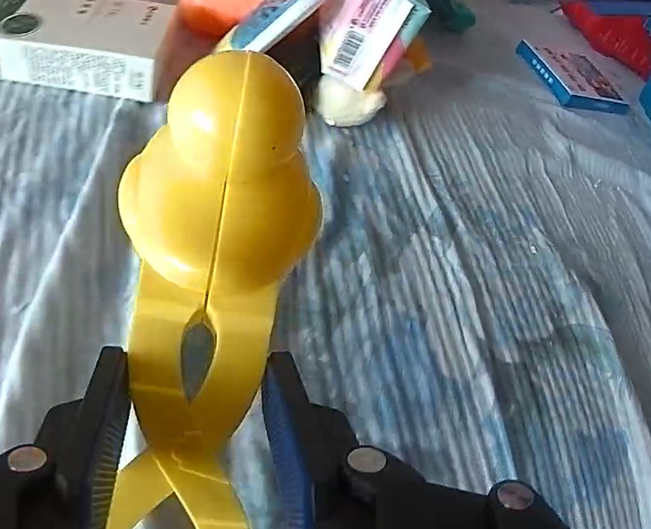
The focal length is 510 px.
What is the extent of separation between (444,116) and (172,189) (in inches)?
13.62

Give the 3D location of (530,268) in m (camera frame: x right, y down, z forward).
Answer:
(0.151, 0.005, 0.350)

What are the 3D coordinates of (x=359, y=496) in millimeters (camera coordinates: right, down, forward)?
(7, 37, 77)

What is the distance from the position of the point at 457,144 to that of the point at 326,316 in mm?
208

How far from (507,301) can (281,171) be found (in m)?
0.246

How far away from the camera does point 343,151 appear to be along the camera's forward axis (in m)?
0.344

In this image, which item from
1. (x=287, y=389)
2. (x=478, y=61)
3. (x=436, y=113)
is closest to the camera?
(x=287, y=389)

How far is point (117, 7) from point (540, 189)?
0.364 meters

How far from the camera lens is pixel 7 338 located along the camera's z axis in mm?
197

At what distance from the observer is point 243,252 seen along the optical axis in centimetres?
12.0

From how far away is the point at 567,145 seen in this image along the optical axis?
0.460 m

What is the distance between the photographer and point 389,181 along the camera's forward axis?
13.54 inches

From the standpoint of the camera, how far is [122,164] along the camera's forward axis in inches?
10.64

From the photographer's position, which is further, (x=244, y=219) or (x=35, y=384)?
(x=35, y=384)

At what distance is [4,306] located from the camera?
0.672 feet

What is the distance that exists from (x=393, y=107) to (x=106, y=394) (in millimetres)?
351

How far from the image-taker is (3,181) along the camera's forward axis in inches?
9.44

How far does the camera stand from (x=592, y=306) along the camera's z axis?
352 millimetres

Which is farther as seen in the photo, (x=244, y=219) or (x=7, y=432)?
(x=7, y=432)

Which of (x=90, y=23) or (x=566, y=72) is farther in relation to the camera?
(x=566, y=72)

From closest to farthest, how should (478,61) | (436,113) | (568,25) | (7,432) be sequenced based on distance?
(7,432) → (436,113) → (478,61) → (568,25)

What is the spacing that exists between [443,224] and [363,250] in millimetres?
70

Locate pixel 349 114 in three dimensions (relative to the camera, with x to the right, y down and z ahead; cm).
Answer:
(1.9, -10.0, 33.4)
